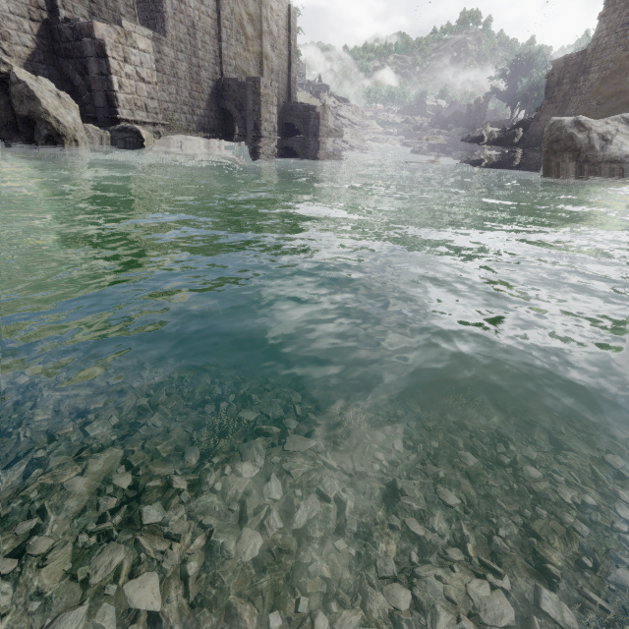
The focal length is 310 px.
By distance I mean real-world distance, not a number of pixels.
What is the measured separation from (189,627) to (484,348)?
391 cm

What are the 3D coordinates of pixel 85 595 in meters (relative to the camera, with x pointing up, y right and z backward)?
(-1.42, -1.17, -1.60)

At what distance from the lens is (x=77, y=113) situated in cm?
847

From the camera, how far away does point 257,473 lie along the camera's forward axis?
2262mm

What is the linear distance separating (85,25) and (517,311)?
53.1ft

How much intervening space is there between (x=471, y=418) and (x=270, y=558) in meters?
2.08

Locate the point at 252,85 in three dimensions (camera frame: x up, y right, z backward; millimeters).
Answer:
(13782, -3764, -18969)

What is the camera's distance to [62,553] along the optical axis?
1.73 metres

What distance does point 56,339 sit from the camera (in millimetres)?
3195

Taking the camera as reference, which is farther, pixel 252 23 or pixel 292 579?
pixel 252 23

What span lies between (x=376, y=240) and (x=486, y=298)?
3180 millimetres

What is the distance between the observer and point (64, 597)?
1.58 m

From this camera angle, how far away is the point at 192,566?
67.7 inches

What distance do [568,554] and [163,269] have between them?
540cm

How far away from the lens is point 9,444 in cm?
222

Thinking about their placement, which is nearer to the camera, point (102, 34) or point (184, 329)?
point (184, 329)

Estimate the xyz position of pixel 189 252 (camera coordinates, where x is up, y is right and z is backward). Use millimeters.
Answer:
(1118, -2244, -5633)

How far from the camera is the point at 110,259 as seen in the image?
4.91 m

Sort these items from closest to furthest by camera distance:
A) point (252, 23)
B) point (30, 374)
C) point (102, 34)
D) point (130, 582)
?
point (130, 582) → point (30, 374) → point (102, 34) → point (252, 23)

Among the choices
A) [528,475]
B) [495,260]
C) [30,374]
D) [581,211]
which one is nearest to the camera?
[528,475]

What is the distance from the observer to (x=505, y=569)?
1865 mm

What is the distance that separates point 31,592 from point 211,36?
2521 centimetres

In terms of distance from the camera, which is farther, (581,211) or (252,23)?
(252,23)
